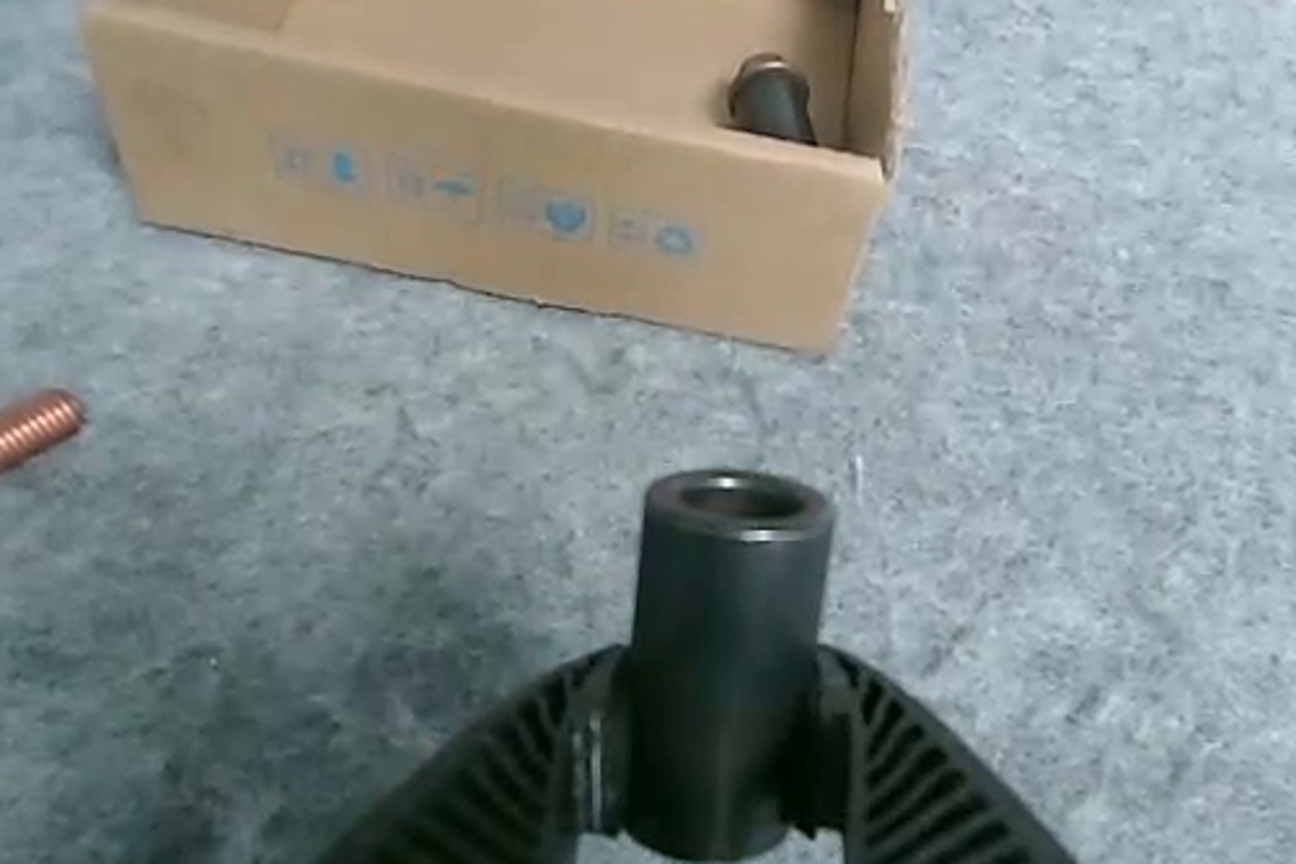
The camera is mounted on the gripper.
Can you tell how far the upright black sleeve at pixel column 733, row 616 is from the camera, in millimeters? About 116 millimeters
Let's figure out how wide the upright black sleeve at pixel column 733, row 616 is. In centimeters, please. About 2.0 centimeters
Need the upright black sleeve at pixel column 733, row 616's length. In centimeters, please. About 4.2 centimeters
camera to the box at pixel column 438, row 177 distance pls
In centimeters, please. About 22.8 centimeters
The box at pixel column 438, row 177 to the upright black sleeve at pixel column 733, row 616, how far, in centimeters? About 14.6 centimeters
